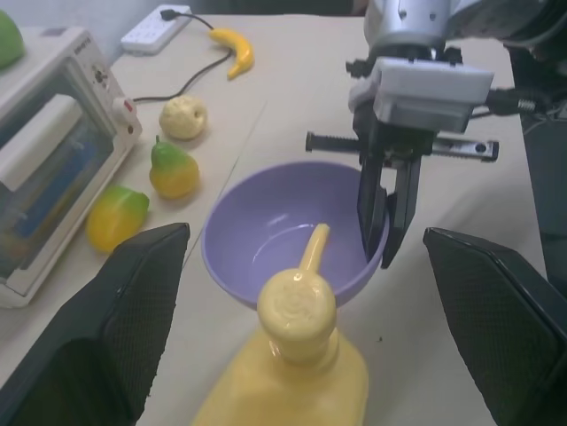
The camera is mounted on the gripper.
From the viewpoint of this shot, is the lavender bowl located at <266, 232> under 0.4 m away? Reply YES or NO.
YES.
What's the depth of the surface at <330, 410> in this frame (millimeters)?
Around 152 mm.
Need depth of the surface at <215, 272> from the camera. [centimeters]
Around 21.2 cm.
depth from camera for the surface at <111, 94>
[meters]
Around 0.491 m.
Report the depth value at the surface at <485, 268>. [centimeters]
Around 7.3 cm.
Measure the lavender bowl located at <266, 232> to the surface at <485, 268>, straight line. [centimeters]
Around 19.0 cm.
